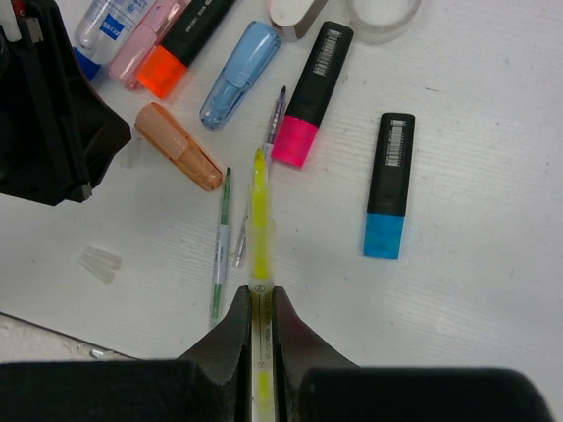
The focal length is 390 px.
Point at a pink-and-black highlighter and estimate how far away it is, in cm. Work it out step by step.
Position in the image: (310, 94)
Endpoints: (285, 163), (340, 24)
Size in pixels = sqrt((340 - 285)**2 + (163 - 24)**2) = 149 px
True size ~ 10.5 cm
Depth = focal length * true size / size in pixels = 390 * 10.5 / 149 = 27.5 cm
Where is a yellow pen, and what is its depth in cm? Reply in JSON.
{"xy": [261, 215], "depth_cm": 13.0}
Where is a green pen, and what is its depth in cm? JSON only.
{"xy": [221, 245], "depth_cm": 31.0}
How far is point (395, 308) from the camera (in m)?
0.299
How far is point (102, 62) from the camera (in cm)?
30.0
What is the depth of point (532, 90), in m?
0.267
